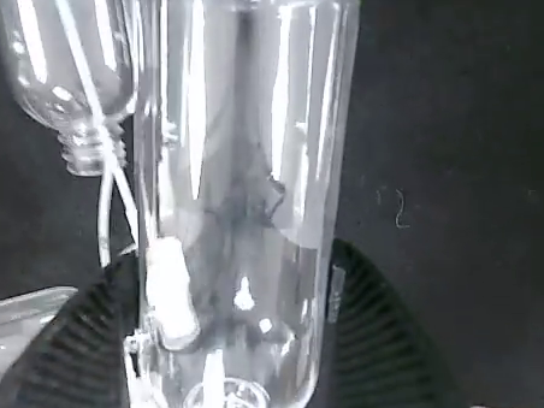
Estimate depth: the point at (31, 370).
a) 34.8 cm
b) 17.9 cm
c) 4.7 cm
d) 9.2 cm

d

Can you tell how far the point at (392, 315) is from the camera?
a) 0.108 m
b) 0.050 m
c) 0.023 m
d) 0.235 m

a

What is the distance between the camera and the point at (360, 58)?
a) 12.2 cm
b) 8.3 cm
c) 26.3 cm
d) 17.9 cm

d

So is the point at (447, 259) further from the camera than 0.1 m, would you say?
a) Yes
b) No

a

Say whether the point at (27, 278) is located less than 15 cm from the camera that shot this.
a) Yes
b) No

b

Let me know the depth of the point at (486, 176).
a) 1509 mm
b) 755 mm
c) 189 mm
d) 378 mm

c

